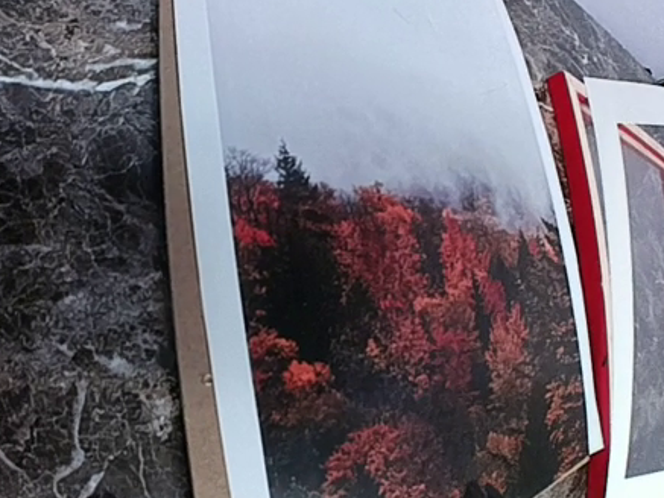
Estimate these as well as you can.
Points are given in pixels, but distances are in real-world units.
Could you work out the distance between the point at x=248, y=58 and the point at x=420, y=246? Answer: about 12.9cm
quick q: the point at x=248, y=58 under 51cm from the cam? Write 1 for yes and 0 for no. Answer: 1
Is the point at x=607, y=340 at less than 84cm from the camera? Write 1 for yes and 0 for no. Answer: 1
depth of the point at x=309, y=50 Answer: about 25.4cm
